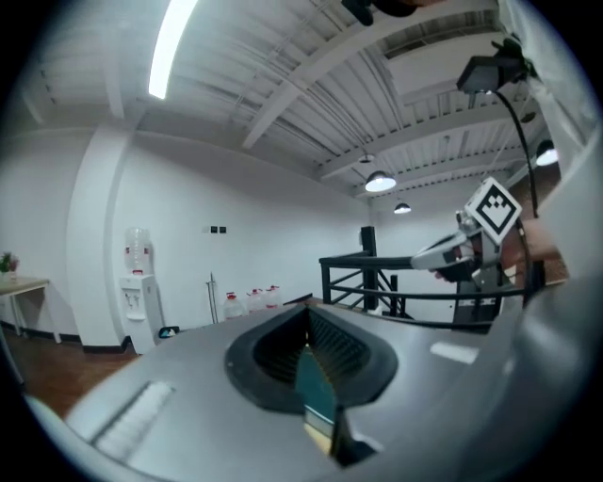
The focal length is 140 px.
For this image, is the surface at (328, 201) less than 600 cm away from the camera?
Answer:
Yes
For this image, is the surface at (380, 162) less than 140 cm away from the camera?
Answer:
No
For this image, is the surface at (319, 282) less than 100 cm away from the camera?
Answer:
No
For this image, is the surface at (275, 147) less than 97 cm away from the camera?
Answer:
No
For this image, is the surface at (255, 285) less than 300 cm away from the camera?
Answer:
Yes
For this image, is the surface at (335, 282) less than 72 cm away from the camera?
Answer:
No
